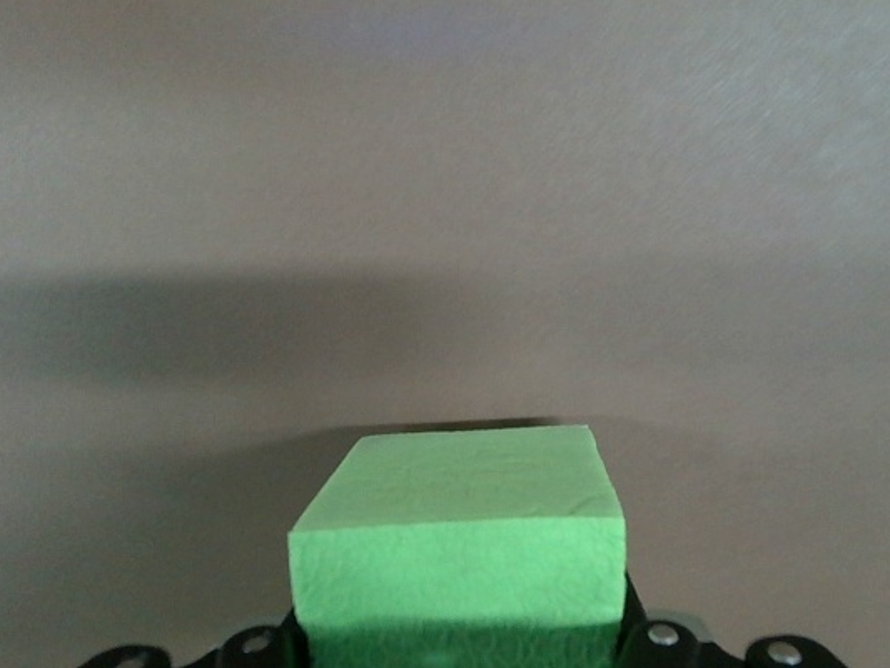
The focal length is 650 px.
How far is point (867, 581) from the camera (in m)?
0.20
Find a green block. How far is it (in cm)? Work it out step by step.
Pixel: (458, 558)
Opposite edges: (293, 579), (623, 579)
Size in pixels = 623 - 293 = 330 px
Real size ≈ 5.8 cm
Depth = focal length * real size / size in pixels = 650 * 5.8 / 330 = 11.4 cm
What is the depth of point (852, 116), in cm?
17.6
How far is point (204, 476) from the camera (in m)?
0.20
